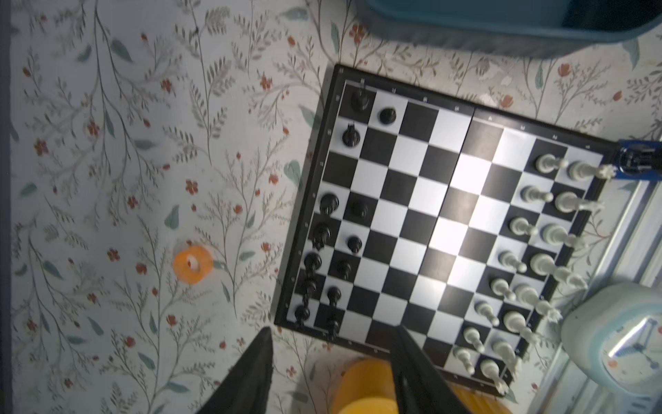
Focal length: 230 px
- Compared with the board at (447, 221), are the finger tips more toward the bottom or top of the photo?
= bottom
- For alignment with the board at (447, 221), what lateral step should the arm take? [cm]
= right by 12.4
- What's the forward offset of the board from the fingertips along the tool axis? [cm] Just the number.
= 14.9
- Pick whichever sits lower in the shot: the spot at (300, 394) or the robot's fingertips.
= the spot at (300, 394)
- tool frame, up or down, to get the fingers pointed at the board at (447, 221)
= down
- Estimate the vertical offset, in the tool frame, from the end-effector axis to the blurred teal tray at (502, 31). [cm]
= up by 11.9
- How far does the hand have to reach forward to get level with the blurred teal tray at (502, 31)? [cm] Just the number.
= 14.2
